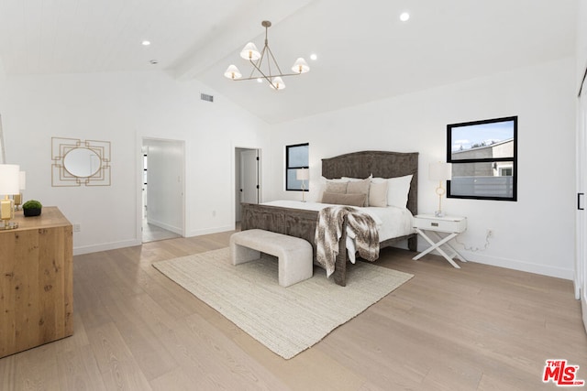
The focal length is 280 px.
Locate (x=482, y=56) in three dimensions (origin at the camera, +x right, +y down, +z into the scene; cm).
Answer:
(226, -167, 340)

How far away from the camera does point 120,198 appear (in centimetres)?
473

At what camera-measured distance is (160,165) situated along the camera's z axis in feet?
21.5

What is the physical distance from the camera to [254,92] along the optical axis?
18.4 feet

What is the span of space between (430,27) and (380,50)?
2.20 feet

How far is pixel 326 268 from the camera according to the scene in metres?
3.05

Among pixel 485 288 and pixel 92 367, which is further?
pixel 485 288

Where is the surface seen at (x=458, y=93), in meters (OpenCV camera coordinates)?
(2.30, -1.42, 3.97)

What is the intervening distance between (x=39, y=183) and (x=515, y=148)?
6402mm

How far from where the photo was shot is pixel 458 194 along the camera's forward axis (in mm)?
4078

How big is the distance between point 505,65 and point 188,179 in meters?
5.25

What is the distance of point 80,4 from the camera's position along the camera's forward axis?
7.92 feet

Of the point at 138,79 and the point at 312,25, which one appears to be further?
the point at 138,79

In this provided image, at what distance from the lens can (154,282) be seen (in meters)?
3.14

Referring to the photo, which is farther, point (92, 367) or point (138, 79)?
point (138, 79)

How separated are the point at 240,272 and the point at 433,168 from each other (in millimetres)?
2871

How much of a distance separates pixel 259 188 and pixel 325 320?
4927 mm

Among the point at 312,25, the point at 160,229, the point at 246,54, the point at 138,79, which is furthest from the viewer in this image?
the point at 160,229

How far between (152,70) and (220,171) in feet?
7.20

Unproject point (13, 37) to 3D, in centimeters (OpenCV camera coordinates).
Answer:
(-262, -148, 265)

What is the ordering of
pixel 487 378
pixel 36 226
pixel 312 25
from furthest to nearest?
pixel 312 25, pixel 36 226, pixel 487 378

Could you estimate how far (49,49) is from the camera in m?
3.17

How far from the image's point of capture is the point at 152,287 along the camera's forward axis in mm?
2980
